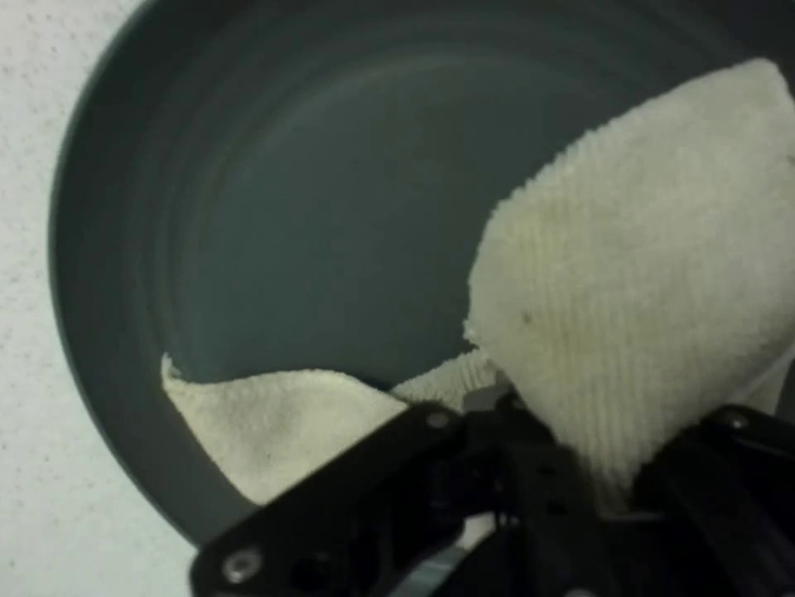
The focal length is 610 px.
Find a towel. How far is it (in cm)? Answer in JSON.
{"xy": [672, 249], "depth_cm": 11.8}
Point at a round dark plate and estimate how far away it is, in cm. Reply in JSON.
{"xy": [308, 135], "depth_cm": 19.1}
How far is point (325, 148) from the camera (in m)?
0.192
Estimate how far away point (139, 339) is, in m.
0.218
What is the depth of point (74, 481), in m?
0.278
